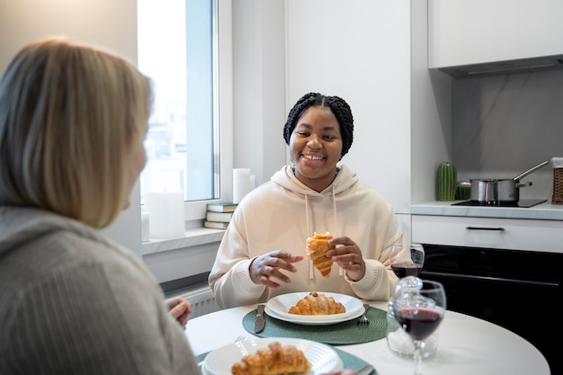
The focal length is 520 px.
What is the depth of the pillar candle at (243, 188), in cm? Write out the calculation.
Endpoints: (238, 168), (238, 203)
Real size ~ 20.2 cm
Apparent size = 203 - 168 = 35 px
Distance = focal length * real size / apparent size = 520 * 20.2 / 35 = 300.1 cm
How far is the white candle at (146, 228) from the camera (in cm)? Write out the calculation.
Endpoints: (145, 211), (145, 242)
Real size ~ 14.1 cm
Apparent size = 242 - 211 = 31 px
Distance = focal length * real size / apparent size = 520 * 14.1 / 31 = 236.5 cm
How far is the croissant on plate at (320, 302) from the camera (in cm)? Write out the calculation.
Endpoints: (289, 308), (345, 308)
Real size ~ 15.7 cm
Apparent size = 345 - 289 = 56 px
Distance = focal length * real size / apparent size = 520 * 15.7 / 56 = 145.8 cm
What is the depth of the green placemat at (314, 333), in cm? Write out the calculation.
Endpoints: (243, 328), (386, 325)
Real size ~ 38.0 cm
Apparent size = sqrt((386 - 243)**2 + (328 - 325)**2) = 143 px
Distance = focal length * real size / apparent size = 520 * 38.0 / 143 = 138.2 cm
